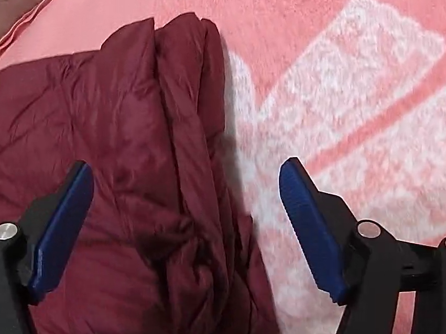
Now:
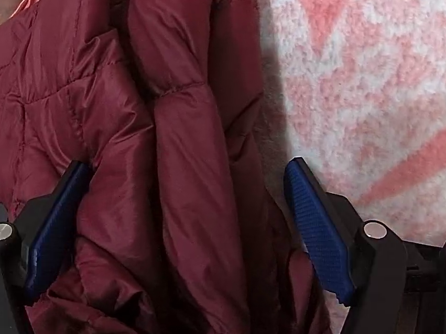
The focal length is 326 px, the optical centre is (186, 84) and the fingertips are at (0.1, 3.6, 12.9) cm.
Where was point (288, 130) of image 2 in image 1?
[237, 151]
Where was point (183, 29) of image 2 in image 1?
[184, 88]
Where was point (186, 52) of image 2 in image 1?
[189, 98]
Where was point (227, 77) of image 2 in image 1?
[206, 116]
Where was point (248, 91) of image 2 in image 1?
[216, 125]
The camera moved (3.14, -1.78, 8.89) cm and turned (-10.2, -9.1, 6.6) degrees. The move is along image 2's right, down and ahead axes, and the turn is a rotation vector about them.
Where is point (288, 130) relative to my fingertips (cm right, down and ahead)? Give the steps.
In image 1: (237, 151)
Lens distortion: small
Without the rotation = (237, 151) rotated by (10.2, 9.1, -6.6) degrees = (295, 84)
Shift in y = 84 - 130 = -46 px
Pixels from centre = 84 - 84 = 0 px
Depth = (focal length × move down - pixels from centre × move ahead) / shift = (326 × (-1.78) - 0 × 8.89) / (-46) = (-580.28 - 0) / (-46) = -580.28 / (-46) = 12.6 cm
Right of the camera ≈ 4.1 cm
Down from the camera ≈ 1.9 cm
From the fingertips = (right, down, depth) - fingertips = (4.1, 1.9, 12.6) - (0.1, 3.6, 12.9) = (4.0, -1.7, -0.3) cm
Between the fingers? no
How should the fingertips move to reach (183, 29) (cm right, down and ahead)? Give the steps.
In image 1: (184, 88)
Lens distortion: small
Without the rotation = (184, 88) rotated by (10.2, 9.1, -6.6) degrees = (234, 26)
Shift in x = 234 - 183 = 51 px
Pixels from centre = 234 - 186 = 48 px
Depth = (focal length × move right - pixels from centre × move ahead) / shift = (326 × 3.14 - 48 × 8.89) / 51 = (1023.64 - 426.72) / 51 = 596.92 / 51 = 11.7 cm
Right of the camera = (x - centre x) × depth / focal length = (183 - 186) × 11.7 / 326 = -0.1 cm
Down from the camera = (y - centre y) × depth / focal length = (29 - 84) × 11.7 / 326 = -2.0 cm
From the fingertips = (right, down, depth) - fingertips = (-0.1, -2.0, 11.7) - (0.1, 3.6, 12.9) = (-0.2, -5.6, -1.2) cm
Between the fingers? no
